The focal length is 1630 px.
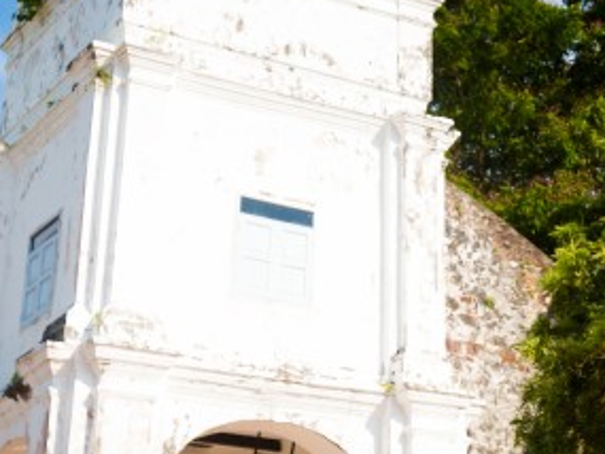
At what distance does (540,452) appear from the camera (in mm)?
12610

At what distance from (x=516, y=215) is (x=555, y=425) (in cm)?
650

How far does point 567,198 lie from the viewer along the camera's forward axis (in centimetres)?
1835

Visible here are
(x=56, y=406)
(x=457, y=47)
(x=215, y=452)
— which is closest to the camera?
(x=56, y=406)

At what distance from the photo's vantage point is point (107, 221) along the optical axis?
10893mm

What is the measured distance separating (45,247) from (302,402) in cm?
219

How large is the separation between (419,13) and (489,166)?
9362 millimetres

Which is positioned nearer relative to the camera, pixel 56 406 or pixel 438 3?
pixel 56 406

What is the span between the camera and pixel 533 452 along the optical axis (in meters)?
12.7

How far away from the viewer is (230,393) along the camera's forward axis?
10710 millimetres

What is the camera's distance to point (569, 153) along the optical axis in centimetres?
2045

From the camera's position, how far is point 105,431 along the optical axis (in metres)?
10.3

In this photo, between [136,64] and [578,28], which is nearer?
[136,64]

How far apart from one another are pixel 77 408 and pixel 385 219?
107 inches

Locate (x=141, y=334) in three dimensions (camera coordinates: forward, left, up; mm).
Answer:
(10565, 1022, -681)

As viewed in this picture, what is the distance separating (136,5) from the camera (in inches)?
452

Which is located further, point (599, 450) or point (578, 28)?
point (578, 28)

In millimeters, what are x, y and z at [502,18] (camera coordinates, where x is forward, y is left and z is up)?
(21736, -2674, 2809)

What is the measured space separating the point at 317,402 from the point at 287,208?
1.42 m

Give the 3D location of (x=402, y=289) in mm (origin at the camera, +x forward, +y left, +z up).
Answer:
(11512, -703, -441)

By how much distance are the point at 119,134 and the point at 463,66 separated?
10966mm

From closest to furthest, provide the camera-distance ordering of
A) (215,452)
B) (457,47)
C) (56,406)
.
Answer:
(56,406) → (215,452) → (457,47)

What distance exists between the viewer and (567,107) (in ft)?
71.5
